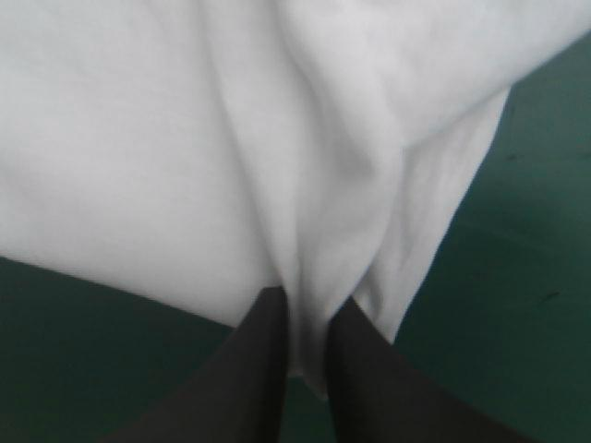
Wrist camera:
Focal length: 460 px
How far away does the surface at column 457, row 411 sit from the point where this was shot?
Roughly 6.6 centimetres
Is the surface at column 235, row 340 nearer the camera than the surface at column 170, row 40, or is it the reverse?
The surface at column 235, row 340
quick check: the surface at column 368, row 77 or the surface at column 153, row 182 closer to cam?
The surface at column 368, row 77
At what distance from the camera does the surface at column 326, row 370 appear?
Roughly 11.1 centimetres
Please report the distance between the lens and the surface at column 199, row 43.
Roughly 11.6 centimetres
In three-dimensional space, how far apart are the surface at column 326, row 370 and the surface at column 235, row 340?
Roughly 3.1 centimetres
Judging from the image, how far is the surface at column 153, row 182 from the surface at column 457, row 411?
Roughly 9.5 centimetres
